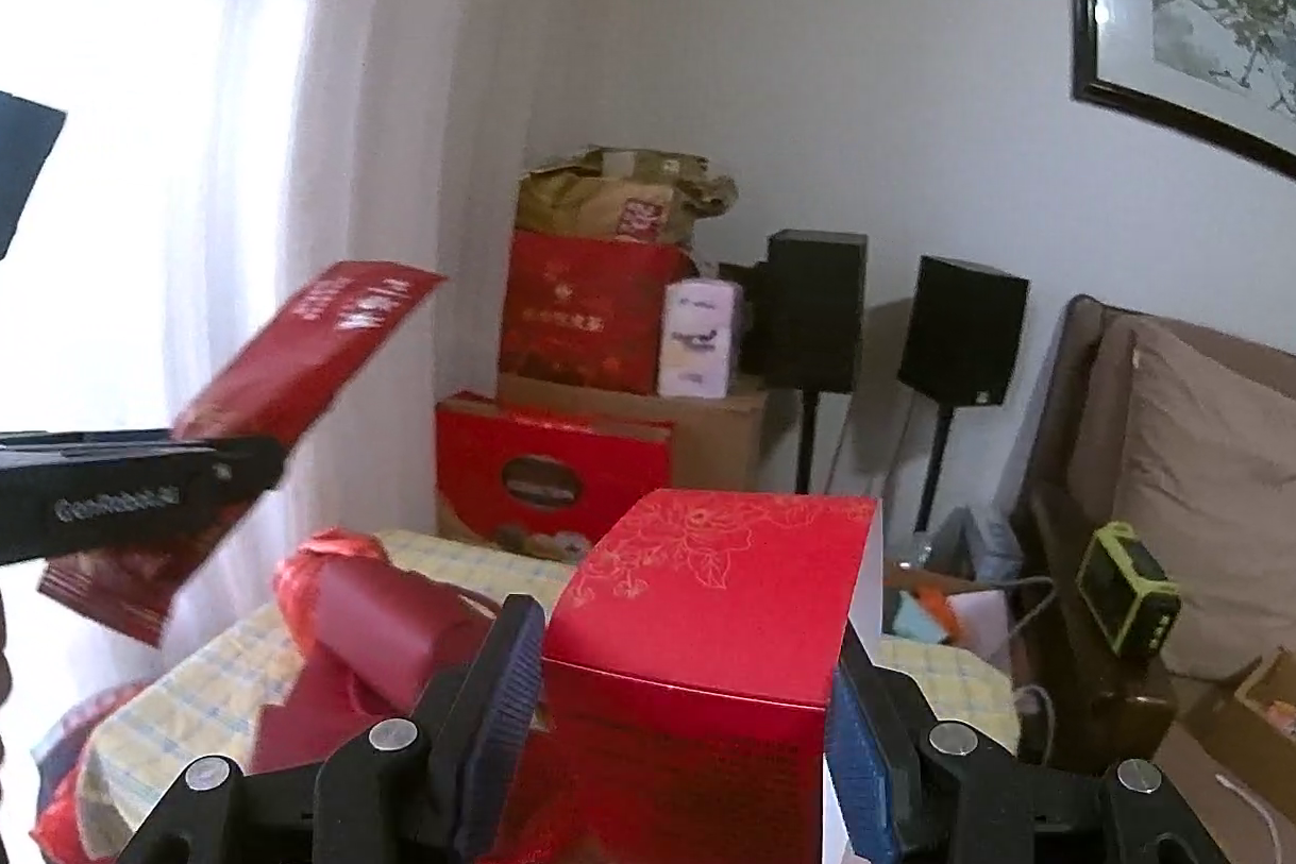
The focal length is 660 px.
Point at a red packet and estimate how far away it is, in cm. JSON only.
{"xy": [295, 366], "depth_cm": 22.9}
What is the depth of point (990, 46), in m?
0.966
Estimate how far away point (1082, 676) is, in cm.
55.3
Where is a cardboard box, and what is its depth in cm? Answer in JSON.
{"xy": [714, 447], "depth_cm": 89.8}
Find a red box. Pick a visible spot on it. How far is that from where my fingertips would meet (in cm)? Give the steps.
Where the fingertips would meet: at (678, 619), depth ≈ 12.9 cm
Red box: at (584, 303), depth ≈ 88.9 cm
Forward = object depth - fingertip depth = 88.9 - 12.9 = 76.0 cm
Right of the fingertips ≈ -12.5 cm
Down from the fingertips ≈ -22.5 cm
Straight-line distance = √(forward² + right² + down²) = √(76.0² + (-12.5)² + (-22.5)²) = 80.2 cm
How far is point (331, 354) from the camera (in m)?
0.240
